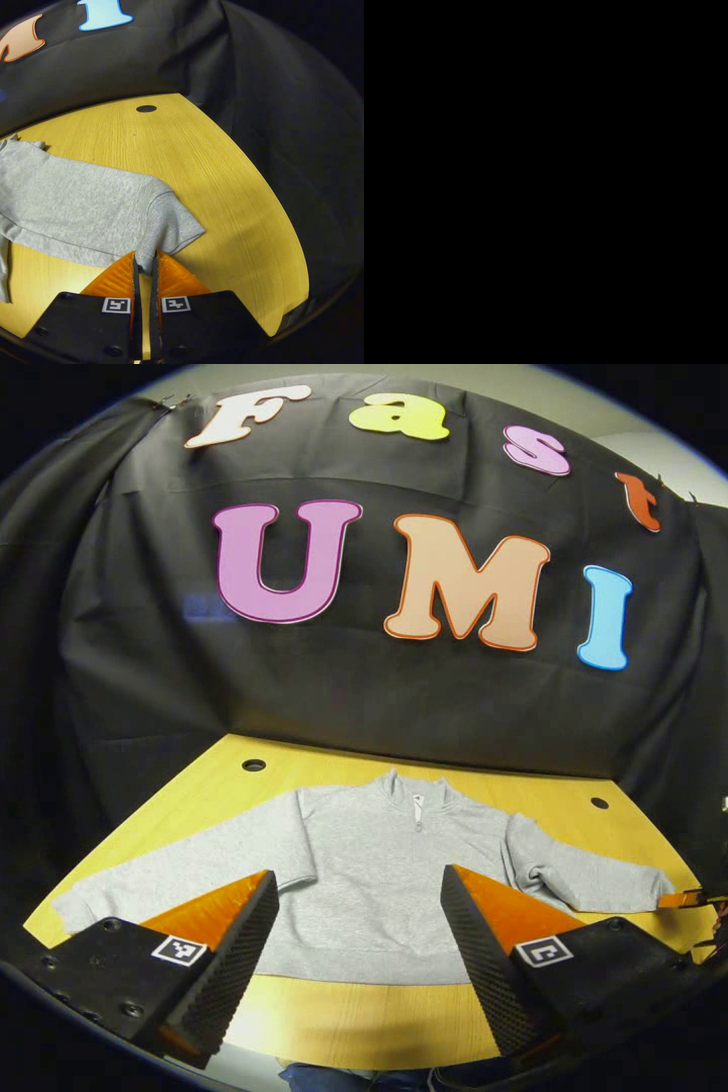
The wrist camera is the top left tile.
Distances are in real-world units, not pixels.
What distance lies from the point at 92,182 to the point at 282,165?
60.8 centimetres

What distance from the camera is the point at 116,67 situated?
1.205ft

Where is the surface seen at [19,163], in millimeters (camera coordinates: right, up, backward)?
(-335, 50, -208)

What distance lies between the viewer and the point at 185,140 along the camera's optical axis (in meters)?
0.291

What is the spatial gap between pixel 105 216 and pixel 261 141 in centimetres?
63.4

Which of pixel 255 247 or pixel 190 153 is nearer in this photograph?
pixel 255 247

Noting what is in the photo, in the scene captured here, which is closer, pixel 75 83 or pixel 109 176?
pixel 109 176

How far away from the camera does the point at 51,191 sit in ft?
0.629

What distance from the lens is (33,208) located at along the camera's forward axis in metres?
0.165

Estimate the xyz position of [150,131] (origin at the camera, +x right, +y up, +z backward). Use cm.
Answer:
(-5.8, 11.6, -30.6)

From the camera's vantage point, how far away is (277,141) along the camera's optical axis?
1.675ft

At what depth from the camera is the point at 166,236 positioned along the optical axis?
155 mm

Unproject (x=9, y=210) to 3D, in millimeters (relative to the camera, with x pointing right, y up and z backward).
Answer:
(-271, -51, -143)

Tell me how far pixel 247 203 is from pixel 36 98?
67.7cm

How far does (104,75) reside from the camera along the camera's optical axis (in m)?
0.374

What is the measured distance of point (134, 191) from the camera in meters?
0.203

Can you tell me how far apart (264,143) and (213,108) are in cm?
26.5

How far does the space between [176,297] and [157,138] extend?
0.281 meters

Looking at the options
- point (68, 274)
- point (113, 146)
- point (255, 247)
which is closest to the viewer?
point (68, 274)

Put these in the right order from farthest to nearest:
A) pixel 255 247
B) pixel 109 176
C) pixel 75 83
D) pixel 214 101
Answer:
pixel 214 101 → pixel 75 83 → pixel 109 176 → pixel 255 247

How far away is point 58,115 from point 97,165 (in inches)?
15.35

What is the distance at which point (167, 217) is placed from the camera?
166 mm
